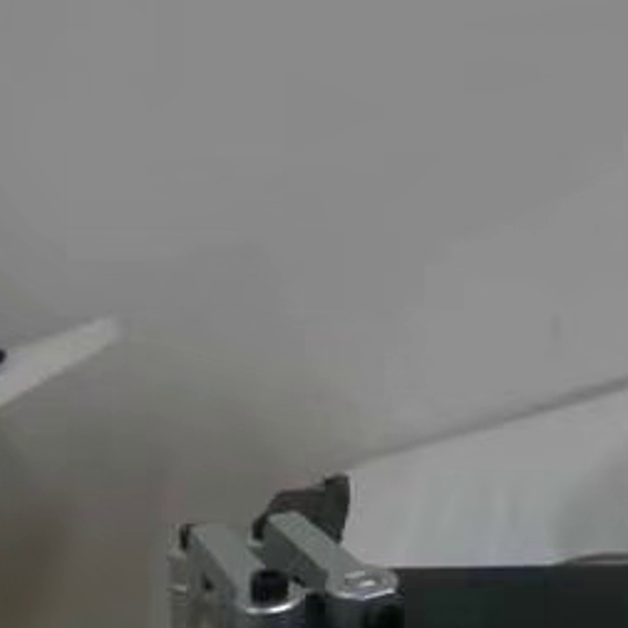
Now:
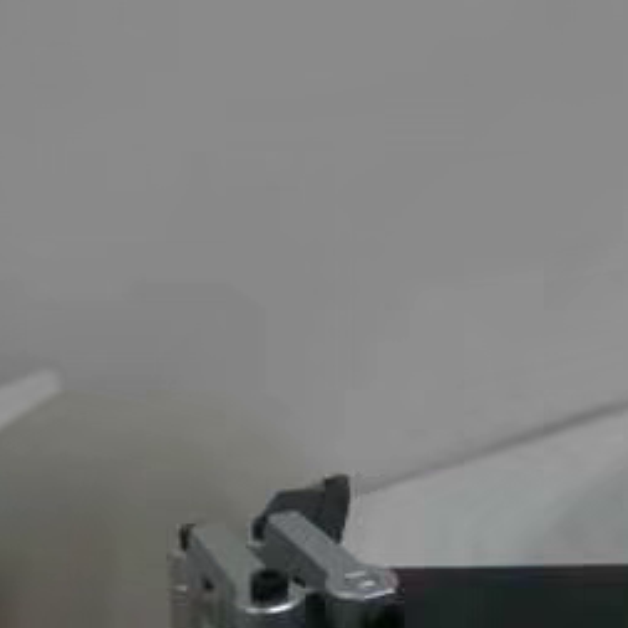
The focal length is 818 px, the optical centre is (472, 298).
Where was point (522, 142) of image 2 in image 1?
[574, 107]
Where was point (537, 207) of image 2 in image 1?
[586, 171]
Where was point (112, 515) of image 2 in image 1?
[164, 460]
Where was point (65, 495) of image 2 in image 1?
[120, 440]
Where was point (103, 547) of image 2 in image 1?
[154, 491]
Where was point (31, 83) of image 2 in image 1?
[96, 39]
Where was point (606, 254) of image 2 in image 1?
out of view
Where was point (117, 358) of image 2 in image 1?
[173, 309]
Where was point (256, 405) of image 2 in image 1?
[305, 359]
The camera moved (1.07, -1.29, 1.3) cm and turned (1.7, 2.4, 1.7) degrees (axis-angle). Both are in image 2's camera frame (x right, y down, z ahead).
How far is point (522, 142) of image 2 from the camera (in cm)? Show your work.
Match in image 1: (574, 107)
Lens distortion: small
With the camera's turn undone = (574, 107) rotated by (-1.7, -2.4, -1.7) degrees = (534, 131)
Shift in x = 534 - 522 = 12 px
Pixels from centre = 534 - 472 = 62 px
Depth = (focal length * move right - pixels from centre * move ahead) / shift = (818 * 1.07 - 62 * 1.3) / 12 = (875.26 - 80.6) / 12 = 794.66 / 12 = 66.2 cm
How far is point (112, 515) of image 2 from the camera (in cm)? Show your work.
Match in image 1: (164, 460)
Lens distortion: small
With the camera's turn undone = (164, 460) rotated by (-1.7, -2.4, -1.7) degrees = (128, 498)
Shift in y = 498 - 515 = -17 px
Pixels from centre = 498 - 298 = 200 px
Depth = (focal length * move down - pixels from centre * move ahead) / shift = (818 * (-1.29) - 200 * 1.3) / (-17) = (-1055.22 - 260) / (-17) = -1315.22 / (-17) = 77.4 cm
